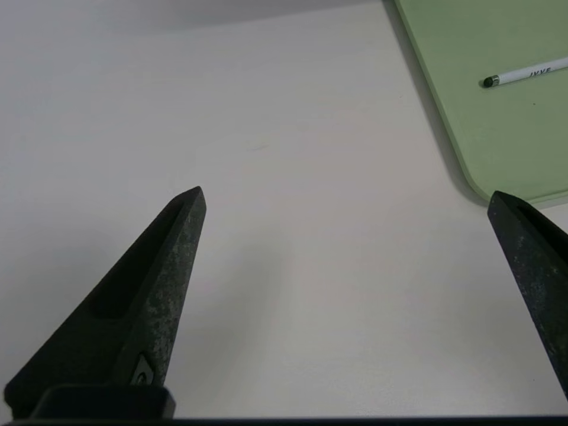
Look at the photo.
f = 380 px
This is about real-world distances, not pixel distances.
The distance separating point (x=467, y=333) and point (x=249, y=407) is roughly 5.9 in.
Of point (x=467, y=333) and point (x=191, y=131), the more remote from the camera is point (x=191, y=131).
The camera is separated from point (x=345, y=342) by 9.8 in.
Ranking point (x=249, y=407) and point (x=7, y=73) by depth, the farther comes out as point (x=7, y=73).
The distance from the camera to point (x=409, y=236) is 10.6 in.
